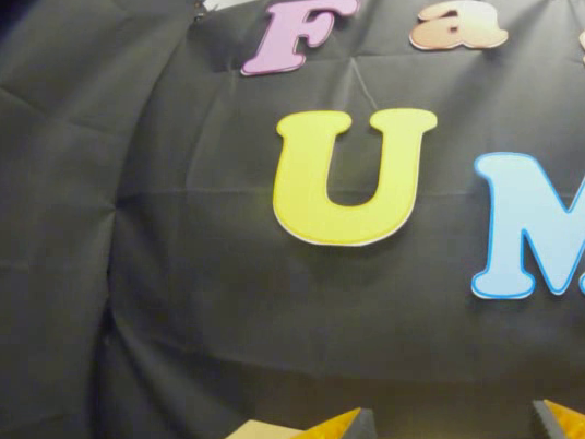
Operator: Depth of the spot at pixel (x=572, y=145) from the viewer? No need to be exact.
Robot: about 48 centimetres
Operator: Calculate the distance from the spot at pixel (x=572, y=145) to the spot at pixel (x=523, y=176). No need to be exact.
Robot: about 13 centimetres
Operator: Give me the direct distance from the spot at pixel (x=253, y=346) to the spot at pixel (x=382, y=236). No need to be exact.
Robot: about 36 centimetres
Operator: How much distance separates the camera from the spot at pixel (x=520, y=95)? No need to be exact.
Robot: about 54 centimetres
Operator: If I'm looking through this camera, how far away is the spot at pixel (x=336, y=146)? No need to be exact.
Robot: about 67 centimetres
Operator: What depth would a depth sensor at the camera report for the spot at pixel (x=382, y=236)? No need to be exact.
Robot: about 60 centimetres
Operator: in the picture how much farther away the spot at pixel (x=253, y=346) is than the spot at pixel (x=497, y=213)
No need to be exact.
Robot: about 16 centimetres
